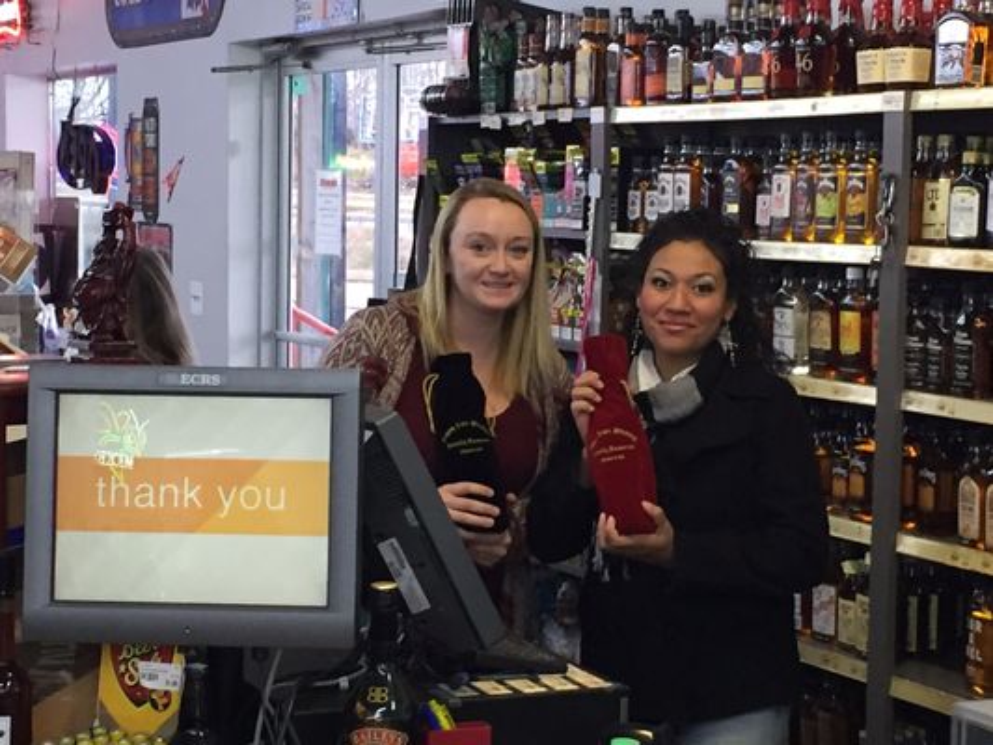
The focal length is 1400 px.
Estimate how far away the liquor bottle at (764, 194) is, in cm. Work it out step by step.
Edges: (765, 151), (762, 238)
True size: about 22.7 cm
Size in pixels = sqrt((765 - 762)^2 + (238 - 151)^2) = 87 px
Distance = focal length * true size / size in pixels = 1400 * 22.7 / 87 = 365.3 cm
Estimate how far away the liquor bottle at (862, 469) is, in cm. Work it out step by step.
Edges: (863, 420), (858, 518)
True size: about 24.0 cm
Size in pixels = sqrt((863 - 858)^2 + (518 - 420)^2) = 98 px
Distance = focal length * true size / size in pixels = 1400 * 24.0 / 98 = 342.9 cm
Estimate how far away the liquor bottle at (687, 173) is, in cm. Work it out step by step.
Edges: (685, 135), (685, 209)
True size: about 20.0 cm
Size in pixels = 209 - 135 = 74 px
Distance = focal length * true size / size in pixels = 1400 * 20.0 / 74 = 378.4 cm
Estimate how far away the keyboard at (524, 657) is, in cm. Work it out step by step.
Edges: (470, 661), (565, 662)
True size: about 11.3 cm
Size in pixels = sqrt((565 - 470)^2 + (662 - 661)^2) = 95 px
Distance = focal length * true size / size in pixels = 1400 * 11.3 / 95 = 166.5 cm
